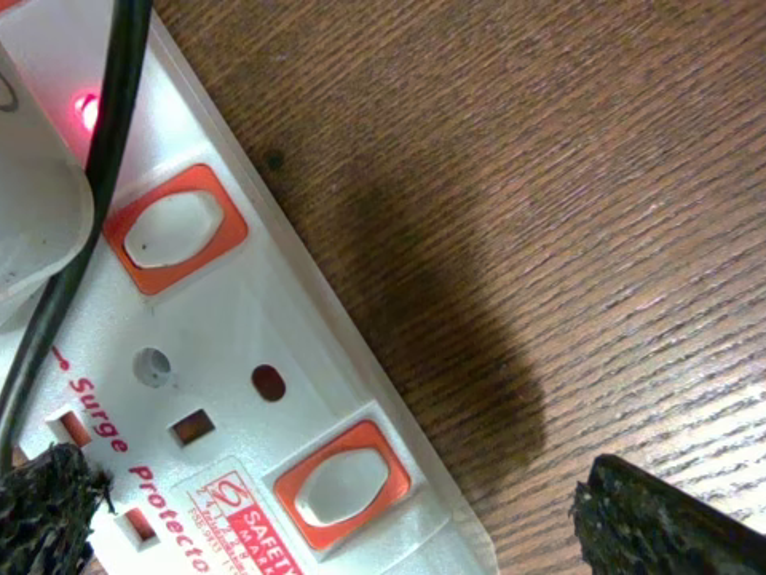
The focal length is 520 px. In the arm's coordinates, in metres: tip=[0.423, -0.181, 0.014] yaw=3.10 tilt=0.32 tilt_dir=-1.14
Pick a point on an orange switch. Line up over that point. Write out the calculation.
Orange switch: pixel (345, 478)
Going straight down, the gripper lands at: (340, 476)
Offset right in the image ≈ 0.001 m
Offset up in the image ≈ 0.001 m
Image right, in the arm's axes = (cos(yaw), sin(yaw)) = (cos(3.10), sin(3.10)) = (-0.999, 0.042)
Image up, in the arm's axes = (-sin(yaw), cos(yaw)) = (-0.042, -0.999)
Move = offset right × image right + offset up × image up = 0.001 × (-0.999, 0.042) + 0.001 × (-0.042, -0.999) = (-0.001, -0.001) m
Goal = tip + move = (0.423, -0.181) + (-0.001, -0.001) = (0.422, -0.182) m
Length of the move = √((-0.001)² + (-0.001)²) = 0.001 m
Lined up before moving (within 0.02 m)? 0.001 < 0.02, so yes
